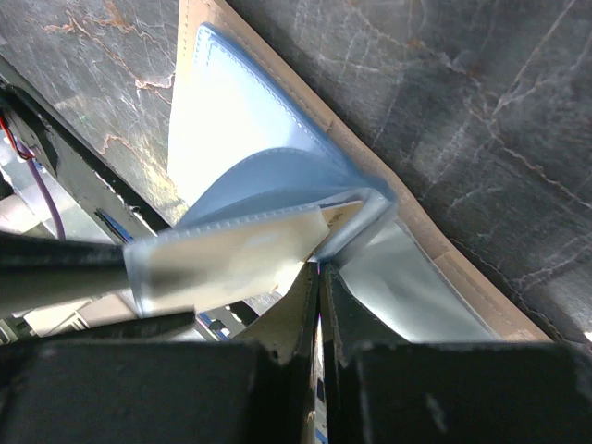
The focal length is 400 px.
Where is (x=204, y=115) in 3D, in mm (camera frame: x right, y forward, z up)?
(-33, 148, 39)

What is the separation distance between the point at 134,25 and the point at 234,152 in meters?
0.062

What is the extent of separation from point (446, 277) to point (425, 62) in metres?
0.055

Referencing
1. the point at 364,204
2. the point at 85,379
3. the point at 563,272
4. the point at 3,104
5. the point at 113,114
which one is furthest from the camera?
the point at 3,104

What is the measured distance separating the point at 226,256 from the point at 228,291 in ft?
0.083

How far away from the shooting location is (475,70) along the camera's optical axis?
0.239 feet

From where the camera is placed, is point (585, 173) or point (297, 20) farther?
point (297, 20)

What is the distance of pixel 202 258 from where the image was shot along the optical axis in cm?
11.1

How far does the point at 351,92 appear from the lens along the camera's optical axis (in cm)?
9.7

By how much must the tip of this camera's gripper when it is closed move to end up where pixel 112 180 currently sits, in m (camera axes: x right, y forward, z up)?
(-0.149, 0.165, 0.049)

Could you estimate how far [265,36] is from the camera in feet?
0.351

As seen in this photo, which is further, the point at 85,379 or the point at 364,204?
the point at 364,204

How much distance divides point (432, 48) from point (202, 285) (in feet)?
0.296

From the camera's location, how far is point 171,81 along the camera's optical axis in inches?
6.14

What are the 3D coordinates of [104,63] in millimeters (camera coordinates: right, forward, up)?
(-88, 190, 73)

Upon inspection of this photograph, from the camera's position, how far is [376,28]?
0.270ft

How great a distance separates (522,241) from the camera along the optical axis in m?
0.086

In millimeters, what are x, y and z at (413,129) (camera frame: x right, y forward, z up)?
(27, 90, 21)

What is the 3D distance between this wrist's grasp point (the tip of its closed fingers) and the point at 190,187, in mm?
85

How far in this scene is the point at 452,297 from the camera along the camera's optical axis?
10.4 cm

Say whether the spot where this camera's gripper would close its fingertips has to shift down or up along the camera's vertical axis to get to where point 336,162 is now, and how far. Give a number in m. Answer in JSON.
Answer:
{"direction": "up", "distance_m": 0.034}

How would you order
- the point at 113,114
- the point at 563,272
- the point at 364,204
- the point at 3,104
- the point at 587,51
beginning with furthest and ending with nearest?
the point at 3,104 > the point at 113,114 > the point at 364,204 > the point at 563,272 > the point at 587,51

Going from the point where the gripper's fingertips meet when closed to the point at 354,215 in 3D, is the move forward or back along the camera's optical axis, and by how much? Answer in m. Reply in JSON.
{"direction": "back", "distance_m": 0.038}

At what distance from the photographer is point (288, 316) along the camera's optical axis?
9.1 cm

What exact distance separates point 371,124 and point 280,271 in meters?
0.064

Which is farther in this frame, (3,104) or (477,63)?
(3,104)

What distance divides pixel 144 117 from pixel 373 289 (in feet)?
0.448
